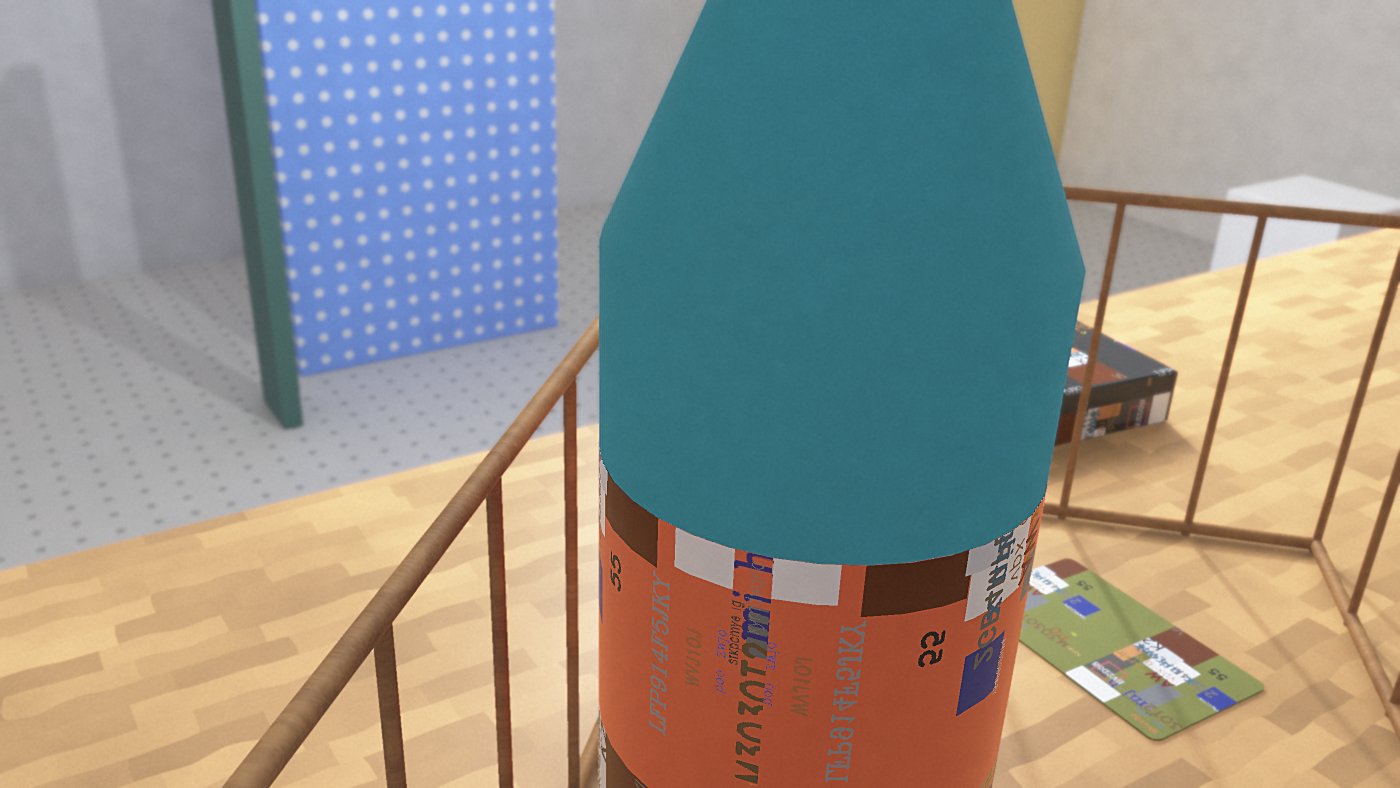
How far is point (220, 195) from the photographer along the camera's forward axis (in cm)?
310.5

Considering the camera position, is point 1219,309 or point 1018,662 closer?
point 1018,662

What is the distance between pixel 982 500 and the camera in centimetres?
17.5

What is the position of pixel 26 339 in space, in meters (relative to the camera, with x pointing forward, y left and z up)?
(2.653, 1.484, 0.120)

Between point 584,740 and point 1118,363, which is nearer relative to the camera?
point 584,740

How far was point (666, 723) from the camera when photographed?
0.645 feet

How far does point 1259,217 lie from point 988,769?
0.926ft

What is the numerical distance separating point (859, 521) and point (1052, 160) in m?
0.059

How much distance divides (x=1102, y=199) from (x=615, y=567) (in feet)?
0.959

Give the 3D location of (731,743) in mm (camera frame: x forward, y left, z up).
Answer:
(190, -5, -55)

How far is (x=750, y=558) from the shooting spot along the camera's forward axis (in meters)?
0.175

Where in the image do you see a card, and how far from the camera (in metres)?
(1127, 653), 0.401 metres

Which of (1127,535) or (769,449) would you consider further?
(1127,535)

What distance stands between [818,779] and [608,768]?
0.047 m

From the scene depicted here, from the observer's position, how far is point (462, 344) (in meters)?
2.707

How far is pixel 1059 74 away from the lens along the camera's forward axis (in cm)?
387.2

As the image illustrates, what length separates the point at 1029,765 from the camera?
0.352 meters

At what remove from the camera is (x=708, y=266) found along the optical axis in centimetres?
16.3
